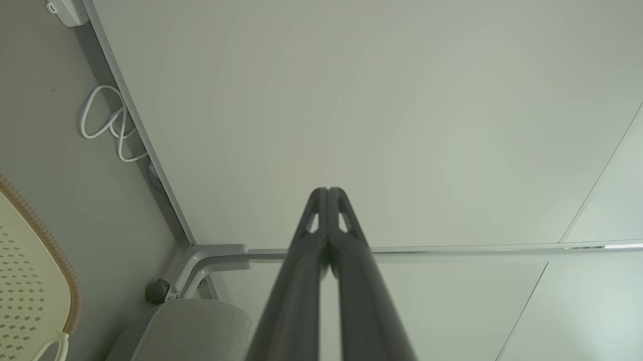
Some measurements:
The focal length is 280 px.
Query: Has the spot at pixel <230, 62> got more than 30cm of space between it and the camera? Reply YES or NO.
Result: YES.
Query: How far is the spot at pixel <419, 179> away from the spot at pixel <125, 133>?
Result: 76.8cm.
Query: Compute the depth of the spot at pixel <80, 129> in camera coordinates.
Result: 59.5cm.
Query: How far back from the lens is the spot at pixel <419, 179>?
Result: 73.0cm.
